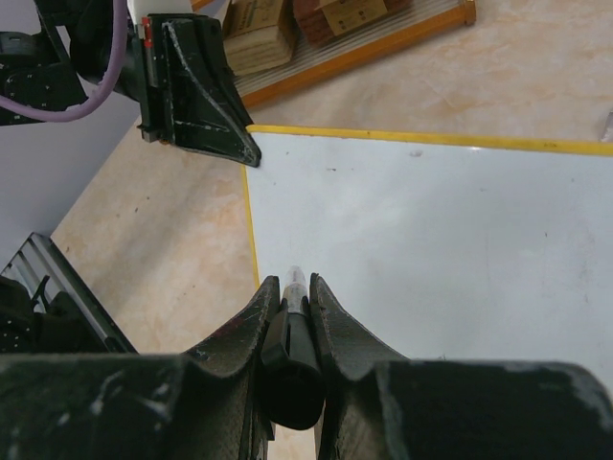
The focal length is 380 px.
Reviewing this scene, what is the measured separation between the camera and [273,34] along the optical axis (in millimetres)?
513

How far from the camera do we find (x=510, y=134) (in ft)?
1.239

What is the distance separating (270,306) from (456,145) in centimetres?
19.3

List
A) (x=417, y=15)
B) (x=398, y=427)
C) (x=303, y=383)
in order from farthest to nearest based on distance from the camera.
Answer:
(x=417, y=15)
(x=303, y=383)
(x=398, y=427)

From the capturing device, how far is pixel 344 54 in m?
0.499

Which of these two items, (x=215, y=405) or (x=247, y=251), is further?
(x=247, y=251)

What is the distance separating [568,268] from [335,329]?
215 mm

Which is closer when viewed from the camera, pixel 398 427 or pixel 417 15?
pixel 398 427

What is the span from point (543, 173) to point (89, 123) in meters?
0.763

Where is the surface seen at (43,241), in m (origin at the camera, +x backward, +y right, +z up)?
(-0.704, -0.499, -0.016)

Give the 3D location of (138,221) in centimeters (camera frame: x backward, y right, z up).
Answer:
(-59.5, -26.7, 1.8)

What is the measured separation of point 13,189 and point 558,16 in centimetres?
86.4

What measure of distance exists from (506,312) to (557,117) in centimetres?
22.2

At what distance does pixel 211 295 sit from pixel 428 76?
0.378 m

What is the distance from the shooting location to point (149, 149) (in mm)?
664

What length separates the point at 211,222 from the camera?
519 mm

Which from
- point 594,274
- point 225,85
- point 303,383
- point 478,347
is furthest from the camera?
point 225,85

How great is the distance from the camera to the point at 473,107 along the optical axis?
1.338 ft

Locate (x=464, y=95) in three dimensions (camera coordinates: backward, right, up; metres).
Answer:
(-0.419, 0.177, 0.155)

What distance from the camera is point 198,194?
1.821 ft

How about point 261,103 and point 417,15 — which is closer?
point 417,15

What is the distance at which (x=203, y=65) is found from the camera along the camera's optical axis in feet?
0.961

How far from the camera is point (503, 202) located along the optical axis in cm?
24.4
